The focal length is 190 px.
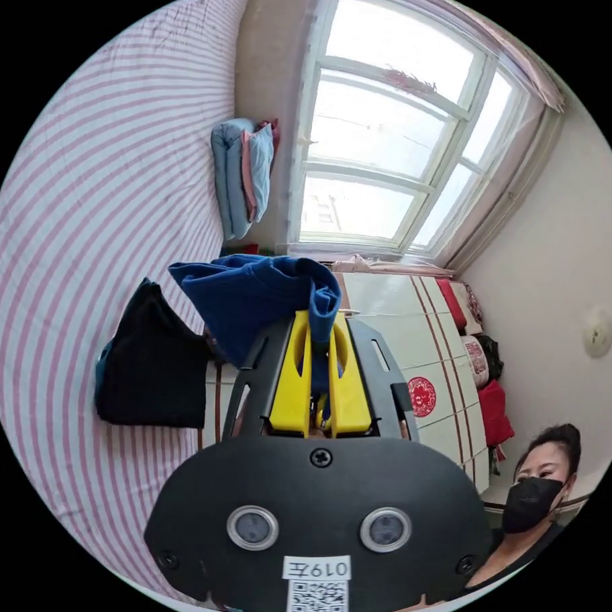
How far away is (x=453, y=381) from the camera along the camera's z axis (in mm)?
1382

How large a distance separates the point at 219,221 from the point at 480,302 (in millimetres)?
3157

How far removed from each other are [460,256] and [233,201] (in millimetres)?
3050

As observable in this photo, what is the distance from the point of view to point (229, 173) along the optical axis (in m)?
0.747

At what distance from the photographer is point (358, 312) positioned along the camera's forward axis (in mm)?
1684

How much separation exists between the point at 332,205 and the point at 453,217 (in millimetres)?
1756

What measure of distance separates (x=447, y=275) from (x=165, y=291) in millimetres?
3142

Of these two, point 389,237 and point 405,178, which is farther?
point 389,237

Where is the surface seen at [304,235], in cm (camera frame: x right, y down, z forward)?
(-2.2, -82.7, 214.6)

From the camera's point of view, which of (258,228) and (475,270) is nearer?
(258,228)

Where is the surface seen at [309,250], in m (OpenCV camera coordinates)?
(0.042, -0.653, 2.176)

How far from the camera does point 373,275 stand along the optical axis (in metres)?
1.979

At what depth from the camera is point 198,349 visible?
519 millimetres

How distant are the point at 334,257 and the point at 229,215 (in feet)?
4.914

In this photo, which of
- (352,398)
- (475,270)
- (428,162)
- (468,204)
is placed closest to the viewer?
(352,398)

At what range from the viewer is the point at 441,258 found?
2420 mm

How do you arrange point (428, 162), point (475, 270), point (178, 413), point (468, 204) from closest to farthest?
point (178, 413) → point (428, 162) → point (468, 204) → point (475, 270)

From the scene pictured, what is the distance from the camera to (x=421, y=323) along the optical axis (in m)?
1.699

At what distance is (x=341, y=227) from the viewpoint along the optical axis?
219.8cm

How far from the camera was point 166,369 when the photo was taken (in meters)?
0.365

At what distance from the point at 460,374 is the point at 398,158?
88.30 inches

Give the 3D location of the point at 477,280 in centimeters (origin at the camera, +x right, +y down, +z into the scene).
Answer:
(247.5, -39.7, 203.4)

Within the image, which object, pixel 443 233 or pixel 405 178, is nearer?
pixel 405 178
